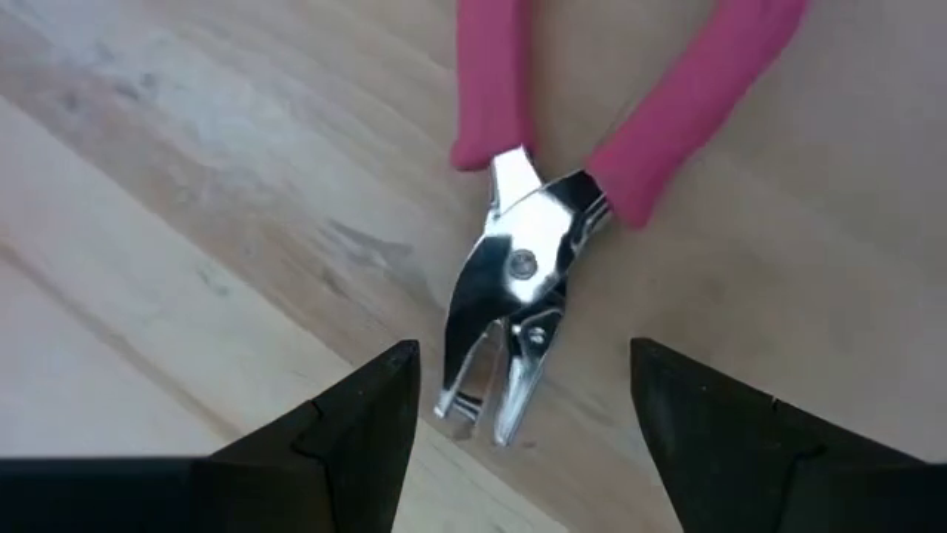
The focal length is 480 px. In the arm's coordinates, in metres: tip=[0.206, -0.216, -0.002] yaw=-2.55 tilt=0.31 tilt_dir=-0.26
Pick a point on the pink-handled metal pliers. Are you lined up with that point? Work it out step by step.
Pink-handled metal pliers: at (543, 216)
Where the gripper would land: (524, 350)
Gap right in the image ≈ 0.005 m
Gap up in the image ≈ 0.032 m
Image right, in the arm's axes = (cos(yaw), sin(yaw)) = (cos(-2.55), sin(-2.55)) = (-0.830, -0.558)
Image up, in the arm's axes = (-sin(yaw), cos(yaw)) = (0.558, -0.830)
Move = gap right × image right + gap up × image up = 0.005 × (-0.830, -0.558) + 0.032 × (0.558, -0.830) = (0.014, -0.029) m
New position = tip + move = (0.206, -0.216) + (0.014, -0.029) = (0.220, -0.245) m
Length of the move = √(0.014² + (-0.029)²) = 0.032 m
Lined up (within 0.02 m)? 0.032 ≥ 0.02, so no
